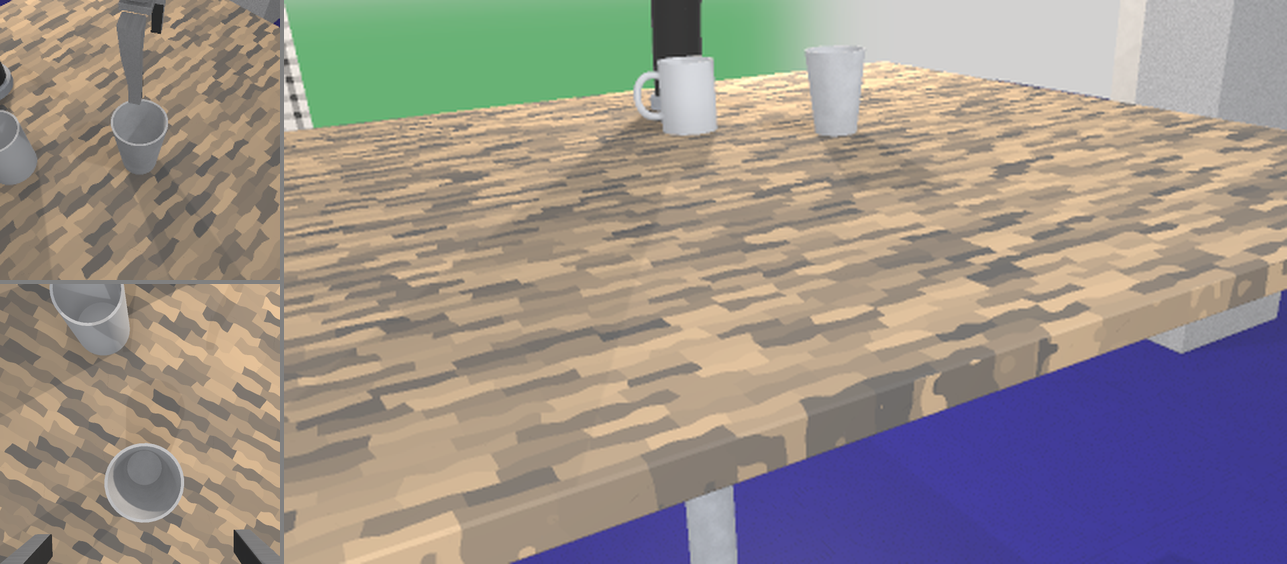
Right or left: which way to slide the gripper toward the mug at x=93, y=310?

left

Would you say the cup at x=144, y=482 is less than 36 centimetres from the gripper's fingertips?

yep

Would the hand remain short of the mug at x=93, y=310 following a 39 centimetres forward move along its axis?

nope

